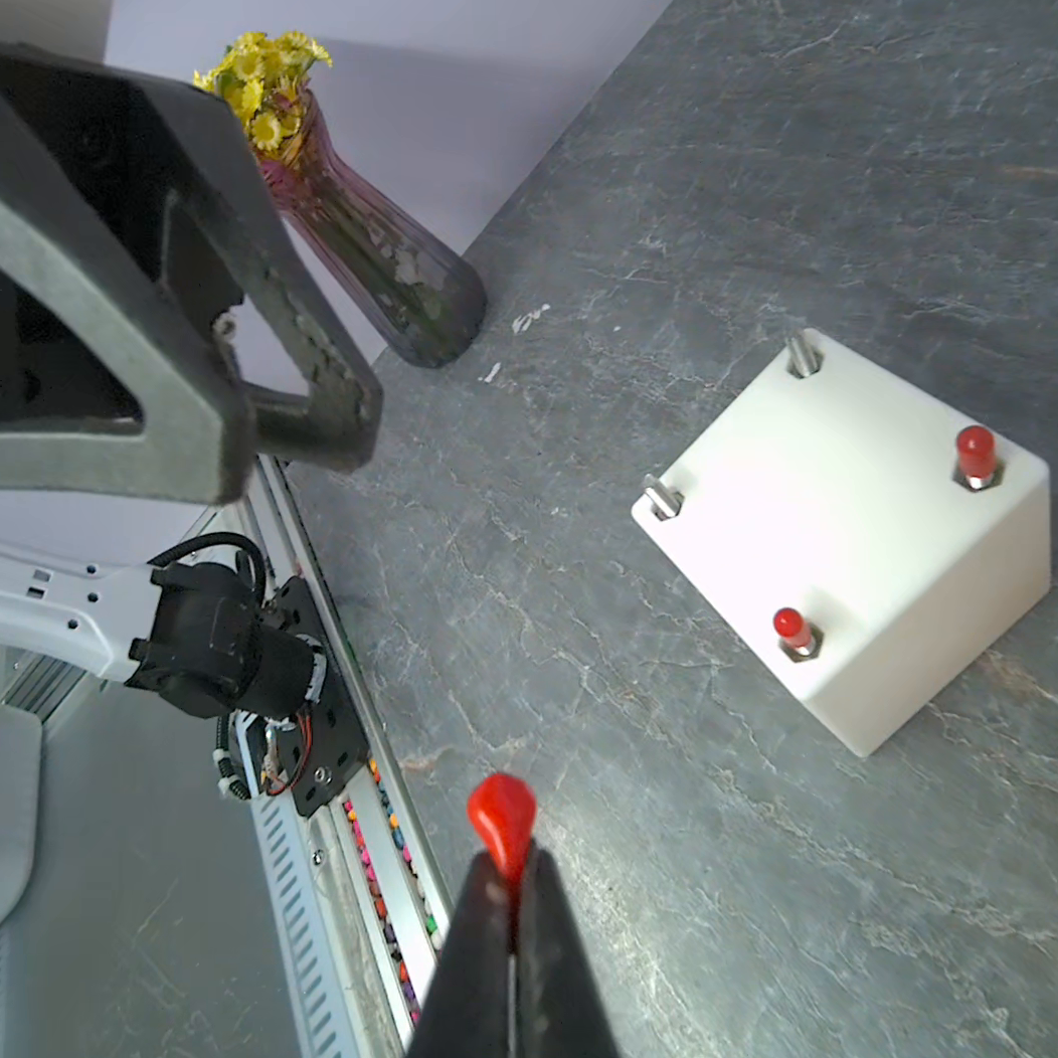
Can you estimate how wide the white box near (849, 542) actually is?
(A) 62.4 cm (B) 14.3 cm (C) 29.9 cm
B
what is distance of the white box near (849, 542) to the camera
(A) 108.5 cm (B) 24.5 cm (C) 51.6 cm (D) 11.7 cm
B
